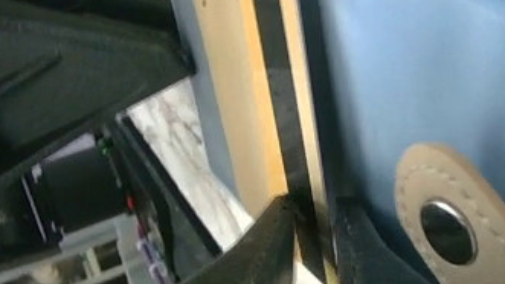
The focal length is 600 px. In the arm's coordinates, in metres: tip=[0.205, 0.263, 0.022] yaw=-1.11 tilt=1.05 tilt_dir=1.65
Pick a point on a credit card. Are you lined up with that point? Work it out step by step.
Credit card: at (229, 52)
Spot straight below the gripper: (357, 195)
Gap right in the image ≈ -0.029 m
Gap up in the image ≈ 0.033 m
Image right, in the arm's axes = (cos(yaw), sin(yaw)) = (cos(-1.11), sin(-1.11)) = (0.445, -0.896)
Image up, in the arm's axes = (-sin(yaw), cos(yaw)) = (0.896, 0.445)
Move = gap right × image right + gap up × image up = -0.029 × (0.445, -0.896) + 0.033 × (0.896, 0.445) = (0.017, 0.041) m
Goal = tip + move = (0.205, 0.263) + (0.017, 0.041) = (0.222, 0.304) m
Length of the move = √(0.017² + 0.041²) = 0.044 m
Lined up (within 0.02 m)? 0.044 ≥ 0.02, so no
